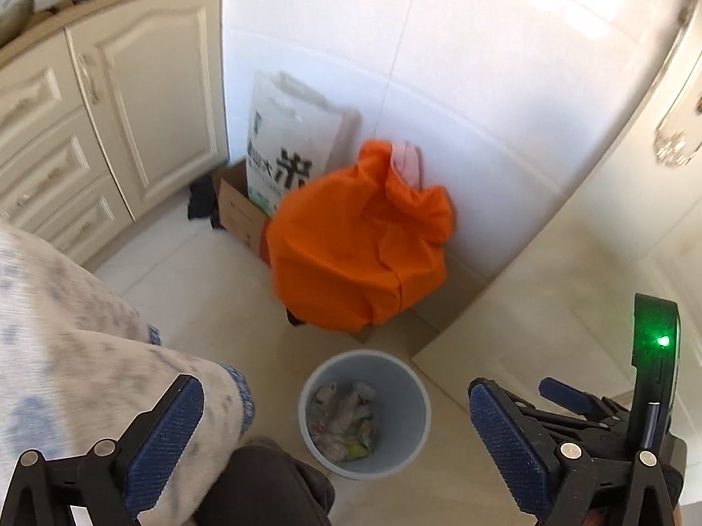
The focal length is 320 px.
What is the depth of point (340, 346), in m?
0.884
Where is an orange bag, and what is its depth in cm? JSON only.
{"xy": [355, 241], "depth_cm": 60.6}
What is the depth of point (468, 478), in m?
0.734
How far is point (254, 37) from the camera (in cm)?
60.1
